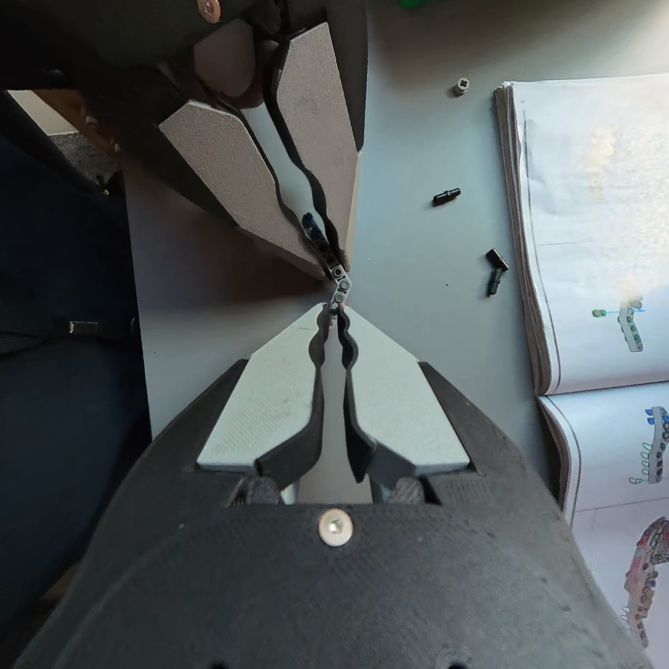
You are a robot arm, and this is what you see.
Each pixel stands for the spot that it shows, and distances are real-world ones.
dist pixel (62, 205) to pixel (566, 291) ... 33 cm
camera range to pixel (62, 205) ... 19 cm
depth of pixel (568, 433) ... 16 cm
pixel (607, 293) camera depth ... 17 cm
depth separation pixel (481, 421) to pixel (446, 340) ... 10 cm
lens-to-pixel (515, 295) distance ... 18 cm
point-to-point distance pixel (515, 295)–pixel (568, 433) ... 8 cm
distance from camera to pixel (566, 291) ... 17 cm
